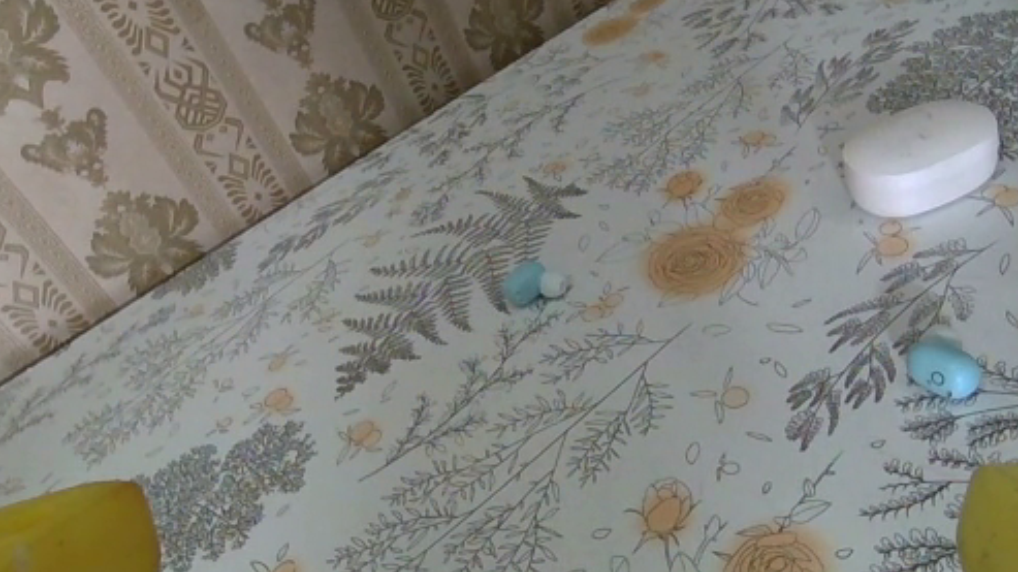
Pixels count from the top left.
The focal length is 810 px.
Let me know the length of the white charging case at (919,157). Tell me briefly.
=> Somewhere around 5.8 cm.
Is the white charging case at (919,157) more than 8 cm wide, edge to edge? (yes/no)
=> no
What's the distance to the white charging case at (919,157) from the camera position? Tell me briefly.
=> 30.3 cm, roughly.
